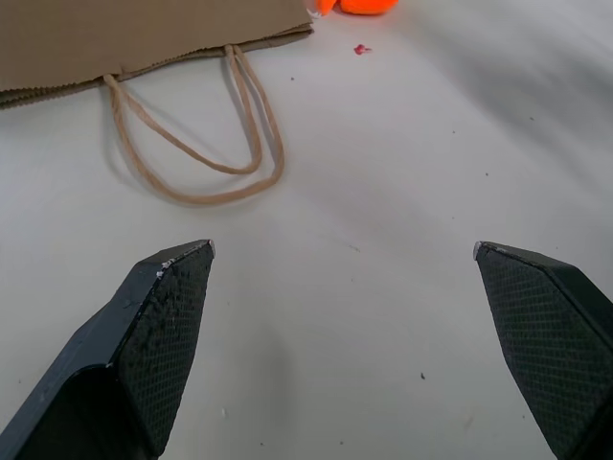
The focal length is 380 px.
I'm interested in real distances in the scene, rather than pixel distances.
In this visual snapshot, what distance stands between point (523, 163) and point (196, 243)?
0.230 metres

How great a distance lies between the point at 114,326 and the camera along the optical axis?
61 millimetres

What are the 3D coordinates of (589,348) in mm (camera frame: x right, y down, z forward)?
(47, 20, 61)

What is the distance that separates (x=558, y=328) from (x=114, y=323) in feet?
0.257

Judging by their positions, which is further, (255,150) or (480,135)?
(480,135)

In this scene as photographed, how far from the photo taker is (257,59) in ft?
0.791

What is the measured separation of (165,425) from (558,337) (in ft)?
0.245

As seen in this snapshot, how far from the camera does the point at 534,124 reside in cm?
26.7

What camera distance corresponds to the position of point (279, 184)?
19.4cm

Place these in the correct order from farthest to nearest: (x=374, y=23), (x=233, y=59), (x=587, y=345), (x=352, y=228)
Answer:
1. (x=374, y=23)
2. (x=233, y=59)
3. (x=352, y=228)
4. (x=587, y=345)

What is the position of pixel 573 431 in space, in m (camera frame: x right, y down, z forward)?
(0.046, 0.035, 0.064)

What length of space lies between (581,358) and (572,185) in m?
0.225

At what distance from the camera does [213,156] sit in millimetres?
195

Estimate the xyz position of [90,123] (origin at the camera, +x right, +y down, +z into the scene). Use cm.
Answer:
(-11.0, -5.5, 19.1)

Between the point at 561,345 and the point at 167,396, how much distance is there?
0.241 ft

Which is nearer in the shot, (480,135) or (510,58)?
(480,135)

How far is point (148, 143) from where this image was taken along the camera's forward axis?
0.627 feet

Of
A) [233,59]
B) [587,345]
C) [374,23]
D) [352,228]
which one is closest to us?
[587,345]

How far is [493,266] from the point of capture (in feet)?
0.304

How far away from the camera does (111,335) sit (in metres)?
0.059

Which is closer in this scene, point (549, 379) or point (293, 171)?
point (549, 379)

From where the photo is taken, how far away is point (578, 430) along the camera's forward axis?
0.206 ft

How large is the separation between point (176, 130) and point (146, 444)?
166 mm
